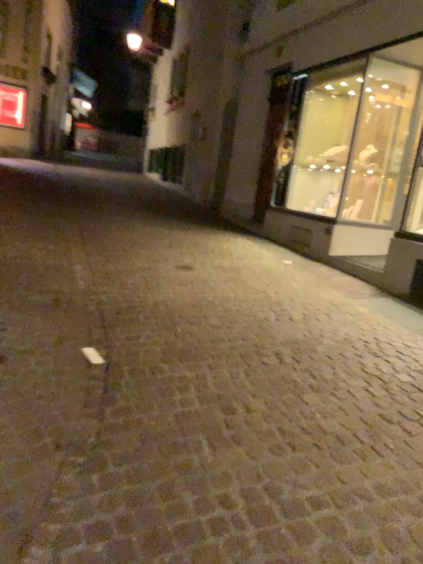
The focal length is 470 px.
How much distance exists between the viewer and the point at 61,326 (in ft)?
9.57

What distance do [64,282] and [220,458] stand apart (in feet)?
7.36

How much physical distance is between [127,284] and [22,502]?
7.77 ft

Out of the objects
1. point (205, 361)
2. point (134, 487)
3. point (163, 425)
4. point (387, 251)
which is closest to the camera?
point (134, 487)

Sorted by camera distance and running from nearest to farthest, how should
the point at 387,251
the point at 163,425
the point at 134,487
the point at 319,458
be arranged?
the point at 134,487
the point at 319,458
the point at 163,425
the point at 387,251

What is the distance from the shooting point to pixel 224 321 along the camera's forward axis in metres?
3.31

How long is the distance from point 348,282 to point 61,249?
2.86 metres

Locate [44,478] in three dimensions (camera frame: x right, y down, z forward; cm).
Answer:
(-61, 74, 173)

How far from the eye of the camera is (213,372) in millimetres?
2598

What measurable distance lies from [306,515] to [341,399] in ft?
2.89

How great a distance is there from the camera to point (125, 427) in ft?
6.76

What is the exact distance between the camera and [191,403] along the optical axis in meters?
2.29

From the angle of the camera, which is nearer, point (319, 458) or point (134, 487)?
point (134, 487)

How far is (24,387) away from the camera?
7.27 ft

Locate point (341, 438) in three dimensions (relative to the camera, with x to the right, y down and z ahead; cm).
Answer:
(58, 72, 210)

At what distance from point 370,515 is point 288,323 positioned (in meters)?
1.80

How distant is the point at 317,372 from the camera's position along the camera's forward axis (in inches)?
106

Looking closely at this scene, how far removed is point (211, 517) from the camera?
1.61 m

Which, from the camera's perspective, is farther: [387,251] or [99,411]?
[387,251]

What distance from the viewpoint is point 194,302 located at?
12.0ft

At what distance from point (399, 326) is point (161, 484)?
2.50 m

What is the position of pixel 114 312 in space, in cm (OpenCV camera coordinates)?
(-66, 25, 325)
